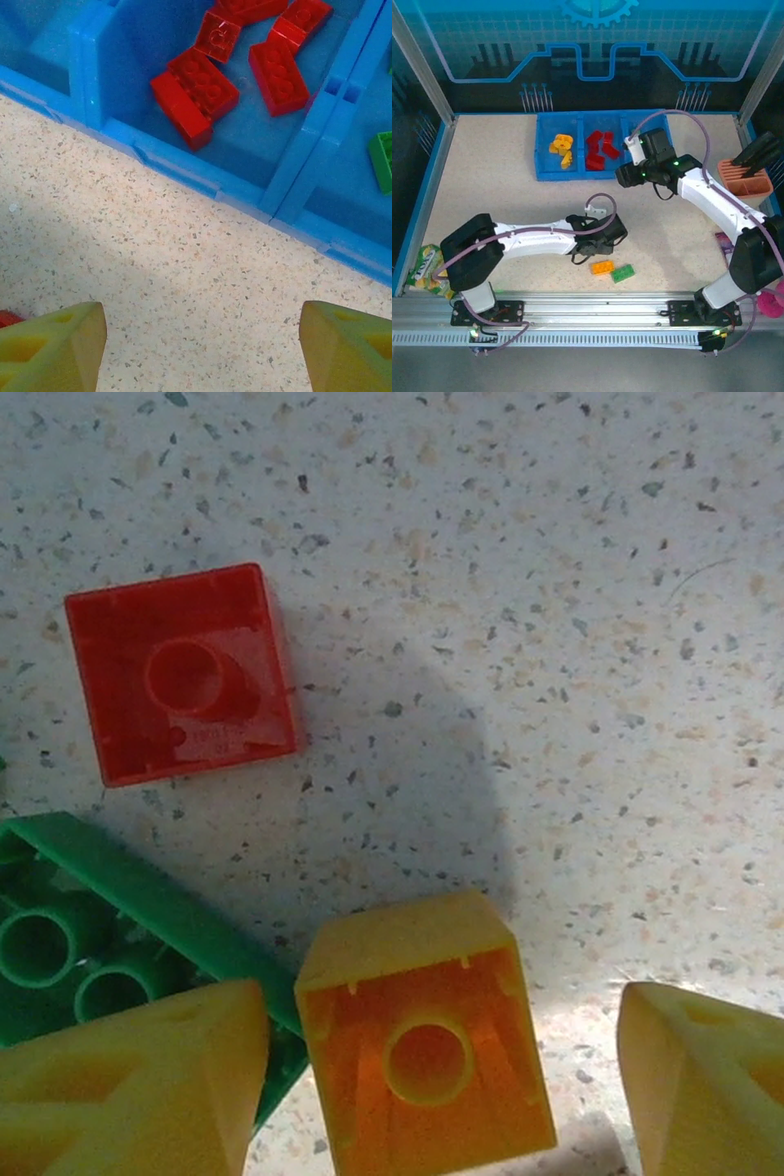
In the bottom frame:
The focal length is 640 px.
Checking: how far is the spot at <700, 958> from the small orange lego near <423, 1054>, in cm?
Estimated: 7.2 centimetres.
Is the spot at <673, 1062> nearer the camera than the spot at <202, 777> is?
Yes
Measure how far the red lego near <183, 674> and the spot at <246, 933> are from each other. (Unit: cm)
About 5.2 centimetres apart.
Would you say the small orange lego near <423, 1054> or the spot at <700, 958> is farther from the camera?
The farther one is the spot at <700, 958>.
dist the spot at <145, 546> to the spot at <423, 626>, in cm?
Close to 5.7 centimetres.
